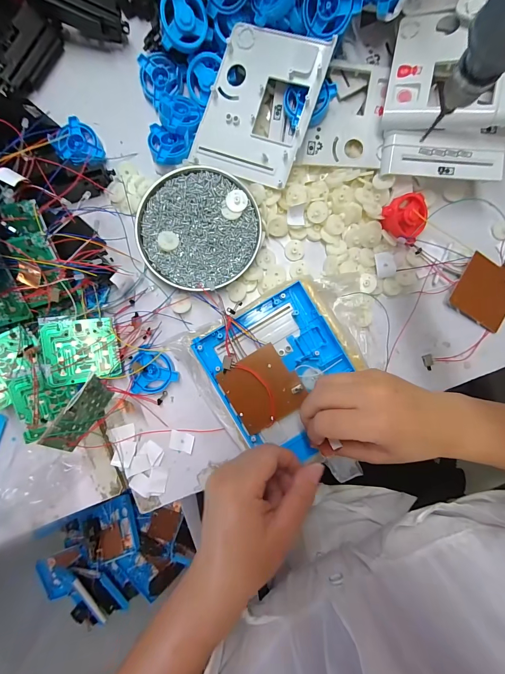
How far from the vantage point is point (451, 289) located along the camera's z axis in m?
0.351

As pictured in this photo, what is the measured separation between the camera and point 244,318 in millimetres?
317

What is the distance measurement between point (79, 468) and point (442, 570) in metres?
0.351

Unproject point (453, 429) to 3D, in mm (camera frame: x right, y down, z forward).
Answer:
(169, 77, 252)

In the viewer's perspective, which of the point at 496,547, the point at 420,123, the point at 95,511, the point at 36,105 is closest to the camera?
the point at 496,547

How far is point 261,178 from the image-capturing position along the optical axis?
332 mm

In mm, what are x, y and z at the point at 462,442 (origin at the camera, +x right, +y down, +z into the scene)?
(176, 88, 250)

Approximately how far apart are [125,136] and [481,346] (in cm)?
49.2

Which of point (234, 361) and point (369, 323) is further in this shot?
point (369, 323)

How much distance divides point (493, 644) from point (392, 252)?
32.9cm

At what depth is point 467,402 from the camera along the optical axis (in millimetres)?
262

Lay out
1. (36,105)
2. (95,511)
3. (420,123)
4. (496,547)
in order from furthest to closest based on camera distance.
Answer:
(95,511)
(36,105)
(420,123)
(496,547)

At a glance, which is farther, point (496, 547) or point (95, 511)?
point (95, 511)

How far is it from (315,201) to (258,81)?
5.43 inches

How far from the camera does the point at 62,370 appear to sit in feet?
1.052

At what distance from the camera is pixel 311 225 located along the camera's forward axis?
0.349 metres

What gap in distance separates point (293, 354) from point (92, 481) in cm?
26.6

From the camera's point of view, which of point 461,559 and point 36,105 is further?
point 36,105

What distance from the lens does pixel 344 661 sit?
189 millimetres

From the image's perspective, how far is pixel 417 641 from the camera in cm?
18.4

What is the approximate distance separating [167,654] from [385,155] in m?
0.511

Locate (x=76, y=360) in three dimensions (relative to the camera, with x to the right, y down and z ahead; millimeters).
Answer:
(-191, 26, 326)

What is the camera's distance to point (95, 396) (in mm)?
312
